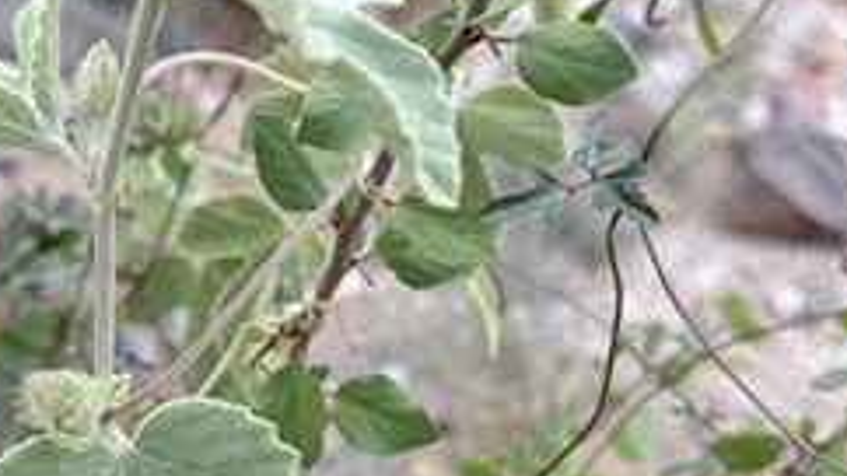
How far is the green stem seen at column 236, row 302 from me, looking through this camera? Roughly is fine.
338 mm

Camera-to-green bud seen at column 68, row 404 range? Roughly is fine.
301 mm

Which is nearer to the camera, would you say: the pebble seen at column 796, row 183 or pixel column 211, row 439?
Pixel column 211, row 439

